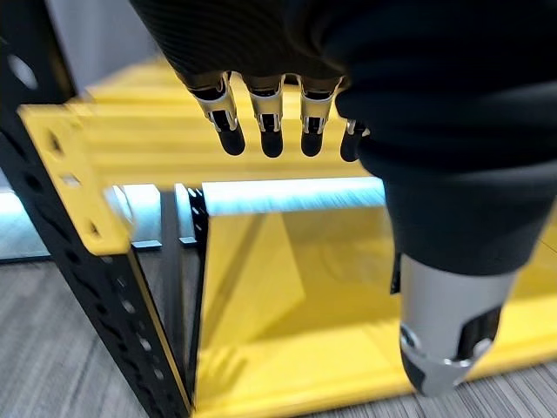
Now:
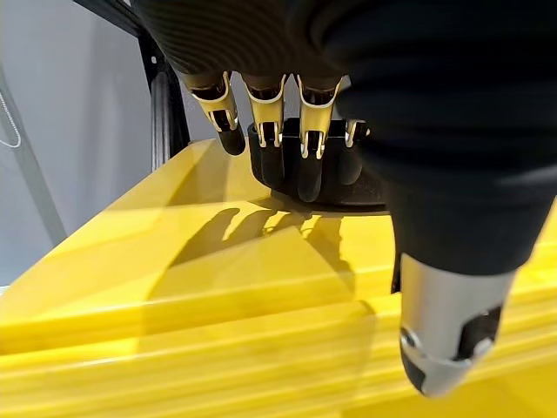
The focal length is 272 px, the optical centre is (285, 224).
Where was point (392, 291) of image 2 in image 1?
on the gripper
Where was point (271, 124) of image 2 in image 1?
on the gripper
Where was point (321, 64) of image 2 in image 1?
on the gripper
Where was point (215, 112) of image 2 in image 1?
on the gripper
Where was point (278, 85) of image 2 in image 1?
on the gripper
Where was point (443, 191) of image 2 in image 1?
on the gripper
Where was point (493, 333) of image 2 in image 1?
on the gripper
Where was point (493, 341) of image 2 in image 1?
on the gripper
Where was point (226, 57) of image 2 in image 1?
on the gripper
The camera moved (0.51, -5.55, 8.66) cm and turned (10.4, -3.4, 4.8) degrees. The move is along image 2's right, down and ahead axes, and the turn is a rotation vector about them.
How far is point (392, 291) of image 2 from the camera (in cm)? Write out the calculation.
In image 1: it moves with the camera, so can't triangulate
Estimated depth ≈ 8.0 cm
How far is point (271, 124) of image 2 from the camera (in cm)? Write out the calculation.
In image 1: it moves with the camera, so can't triangulate
Estimated depth ≈ 15.5 cm
